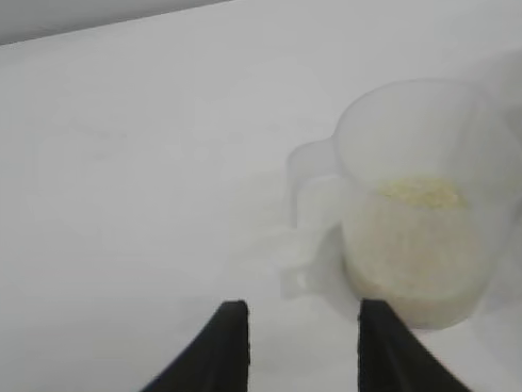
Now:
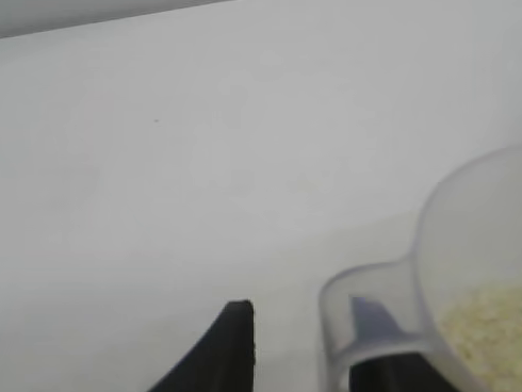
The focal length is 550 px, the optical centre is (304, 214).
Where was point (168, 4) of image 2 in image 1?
[166, 4]
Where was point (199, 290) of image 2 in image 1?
[214, 201]
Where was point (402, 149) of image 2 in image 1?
[353, 105]
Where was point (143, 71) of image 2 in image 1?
[153, 57]
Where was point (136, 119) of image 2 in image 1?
[153, 92]
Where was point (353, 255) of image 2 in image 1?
[319, 174]
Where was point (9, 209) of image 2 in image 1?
[68, 157]
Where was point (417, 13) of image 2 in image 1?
[364, 5]
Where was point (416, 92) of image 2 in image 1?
[363, 64]
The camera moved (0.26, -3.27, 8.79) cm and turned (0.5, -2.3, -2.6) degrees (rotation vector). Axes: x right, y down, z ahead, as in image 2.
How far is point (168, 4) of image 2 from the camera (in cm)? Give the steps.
Match in image 1: (166, 4)
Lens distortion: small
Corrected for the turn = (166, 4) rotated by (-0.5, 2.3, 2.6) degrees = (199, 6)
Shift in x = 199 - 168 = 31 px
Pixels from centre = 199 - 304 = -105 px
Depth = (focal length * move right - pixels from centre * move ahead) / shift = (550 * 0.26 - (-105) * 8.79) / 31 = (143 - (-922.95)) / 31 = 1065.95 / 31 = 34.4 cm
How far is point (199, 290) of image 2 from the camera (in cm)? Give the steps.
Match in image 1: (214, 201)
Lens distortion: small
Corrected for the turn = (214, 201) rotated by (-0.5, 2.3, 2.6) degrees = (237, 202)
Shift in y = 202 - 290 = -88 px
Pixels from centre = 202 - 214 = -12 px
Depth = (focal length * move down - pixels from centre * move ahead) / shift = (550 * (-3.27) - (-12) * 8.79) / (-88) = (-1798.5 - (-105.48)) / (-88) = -1693.02 / (-88) = 19.2 cm
